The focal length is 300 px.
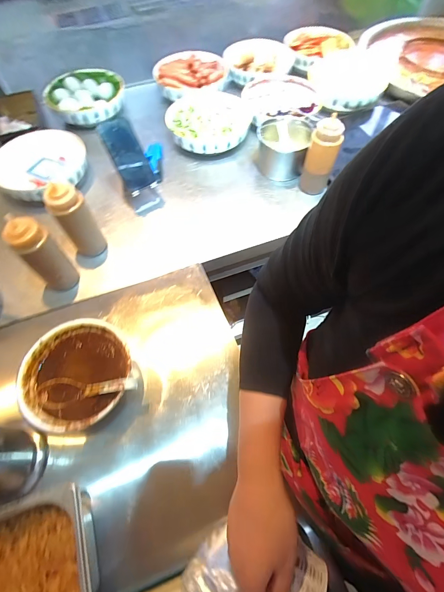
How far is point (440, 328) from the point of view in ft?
0.472

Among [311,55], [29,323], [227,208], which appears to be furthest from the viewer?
[311,55]

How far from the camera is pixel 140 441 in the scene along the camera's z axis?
0.483 metres

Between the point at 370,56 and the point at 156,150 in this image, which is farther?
the point at 370,56

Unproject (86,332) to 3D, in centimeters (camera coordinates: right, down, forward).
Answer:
(-24.3, 6.5, 53.0)

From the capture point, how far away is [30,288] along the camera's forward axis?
0.635 m

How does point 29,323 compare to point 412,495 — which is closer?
point 412,495

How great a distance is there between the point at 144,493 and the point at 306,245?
0.441 meters

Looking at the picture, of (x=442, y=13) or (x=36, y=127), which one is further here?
(x=442, y=13)

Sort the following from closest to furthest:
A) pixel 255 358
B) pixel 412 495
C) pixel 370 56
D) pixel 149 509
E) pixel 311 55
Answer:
pixel 412 495
pixel 255 358
pixel 149 509
pixel 311 55
pixel 370 56

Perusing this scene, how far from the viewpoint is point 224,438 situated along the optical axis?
51.1 cm

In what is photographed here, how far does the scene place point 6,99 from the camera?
89.4 cm

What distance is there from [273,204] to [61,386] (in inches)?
24.47

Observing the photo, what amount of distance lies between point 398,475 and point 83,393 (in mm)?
463

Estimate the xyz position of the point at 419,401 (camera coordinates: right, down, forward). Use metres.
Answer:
(0.100, 0.053, 0.150)

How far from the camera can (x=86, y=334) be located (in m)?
0.529

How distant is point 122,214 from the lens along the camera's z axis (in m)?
0.730

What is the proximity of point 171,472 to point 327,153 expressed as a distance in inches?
27.55

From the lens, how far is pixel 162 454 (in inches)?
18.99

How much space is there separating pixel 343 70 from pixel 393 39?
248 mm

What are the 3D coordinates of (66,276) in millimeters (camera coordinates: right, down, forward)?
(-328, -41, 624)

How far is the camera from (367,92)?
117.6 cm

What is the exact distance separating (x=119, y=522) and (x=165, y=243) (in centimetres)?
55.9
